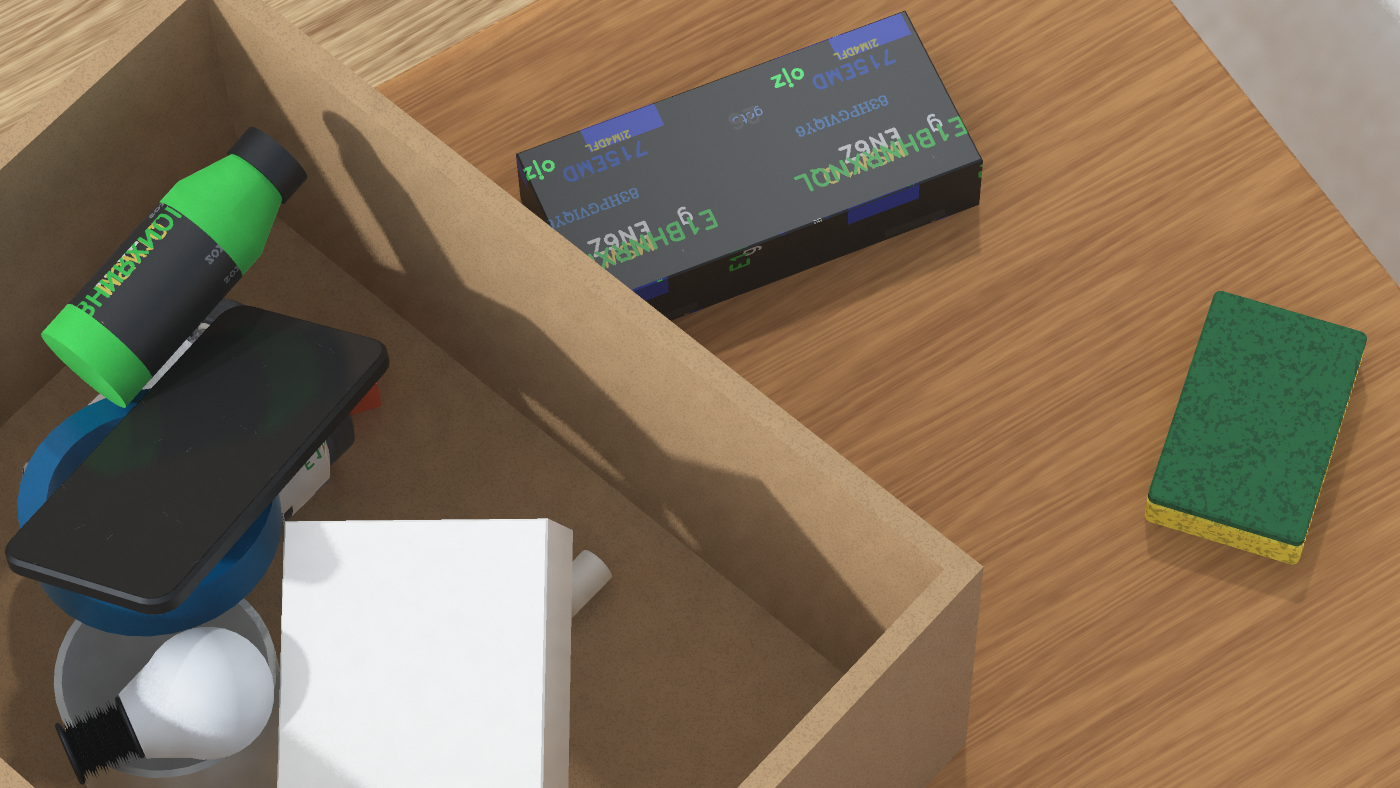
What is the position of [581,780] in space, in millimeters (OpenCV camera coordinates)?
(-47, 153, 1757)

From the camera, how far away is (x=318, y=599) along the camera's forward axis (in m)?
1.646

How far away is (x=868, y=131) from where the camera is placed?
6.059ft

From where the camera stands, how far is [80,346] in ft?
5.491

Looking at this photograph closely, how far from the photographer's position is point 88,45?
9.060 ft

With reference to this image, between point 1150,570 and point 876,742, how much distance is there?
197 millimetres

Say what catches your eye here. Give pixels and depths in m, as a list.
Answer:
- box (761,170): 1.839 m
- bottle (174,268): 1.683 m

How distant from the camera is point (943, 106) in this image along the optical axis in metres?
1.852

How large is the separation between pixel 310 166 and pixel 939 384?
0.275 metres

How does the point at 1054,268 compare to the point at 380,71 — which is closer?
the point at 1054,268

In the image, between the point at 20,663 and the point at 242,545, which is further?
the point at 20,663

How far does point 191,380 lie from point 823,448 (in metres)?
0.251

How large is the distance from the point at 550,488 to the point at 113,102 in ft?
0.794

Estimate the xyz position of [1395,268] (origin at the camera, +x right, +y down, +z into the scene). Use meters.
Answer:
(0.328, -0.059, 2.087)

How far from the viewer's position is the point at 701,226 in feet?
5.996

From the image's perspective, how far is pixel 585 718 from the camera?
176.9 cm

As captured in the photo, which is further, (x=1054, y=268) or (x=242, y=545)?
(x=1054, y=268)

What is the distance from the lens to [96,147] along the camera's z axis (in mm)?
1745
